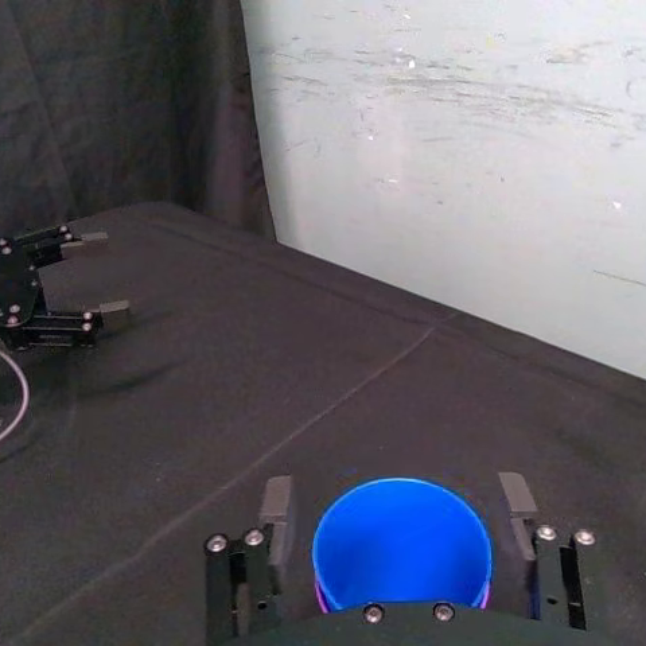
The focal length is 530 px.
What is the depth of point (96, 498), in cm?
33.1
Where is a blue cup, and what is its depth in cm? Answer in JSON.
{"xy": [400, 539], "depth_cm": 22.8}
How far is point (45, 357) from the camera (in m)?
0.467
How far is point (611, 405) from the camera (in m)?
0.384
